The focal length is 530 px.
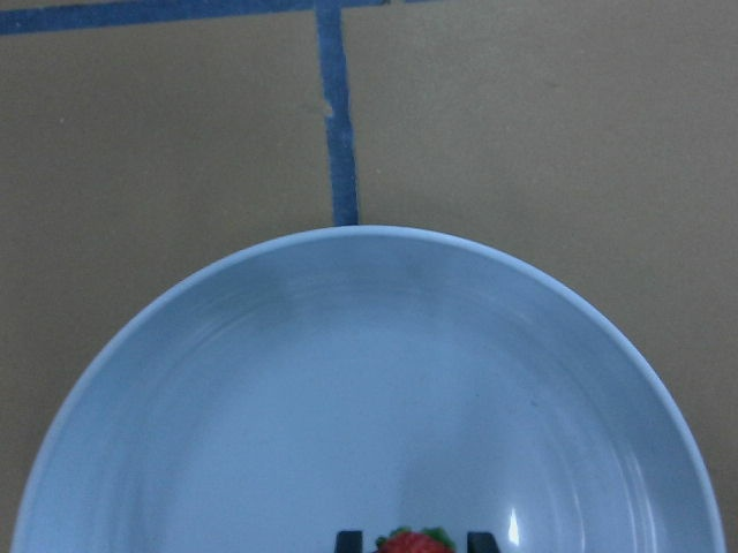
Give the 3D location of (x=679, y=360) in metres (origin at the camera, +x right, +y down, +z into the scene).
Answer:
(0.105, 0.029, 0.181)

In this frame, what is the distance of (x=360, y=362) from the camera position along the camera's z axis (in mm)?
176

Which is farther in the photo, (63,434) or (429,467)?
(429,467)

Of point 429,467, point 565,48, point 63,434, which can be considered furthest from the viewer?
point 565,48

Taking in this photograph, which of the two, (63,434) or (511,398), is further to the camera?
(511,398)

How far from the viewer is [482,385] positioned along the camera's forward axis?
17.7cm

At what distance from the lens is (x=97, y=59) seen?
18.9 cm

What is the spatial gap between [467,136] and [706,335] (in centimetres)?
10.7

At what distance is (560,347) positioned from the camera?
0.554 feet

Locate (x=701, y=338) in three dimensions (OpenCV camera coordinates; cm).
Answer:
(11.3, 2.2, 18.2)

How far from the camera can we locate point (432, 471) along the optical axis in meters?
0.173

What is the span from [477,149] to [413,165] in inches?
0.93

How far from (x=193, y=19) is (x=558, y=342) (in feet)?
0.555

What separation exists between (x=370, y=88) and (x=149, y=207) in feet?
0.288

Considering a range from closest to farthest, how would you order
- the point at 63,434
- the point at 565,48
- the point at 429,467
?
the point at 63,434, the point at 429,467, the point at 565,48

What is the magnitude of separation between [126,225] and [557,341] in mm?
148

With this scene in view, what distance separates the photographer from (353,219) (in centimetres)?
18.4

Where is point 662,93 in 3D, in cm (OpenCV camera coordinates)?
(10.5, -6.5, 19.2)

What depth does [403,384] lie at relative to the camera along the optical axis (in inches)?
6.92

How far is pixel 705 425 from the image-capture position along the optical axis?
17.9 cm

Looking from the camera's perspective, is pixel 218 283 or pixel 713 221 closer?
pixel 218 283

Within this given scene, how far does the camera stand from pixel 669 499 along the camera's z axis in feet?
0.521

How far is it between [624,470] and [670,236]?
8.1 centimetres
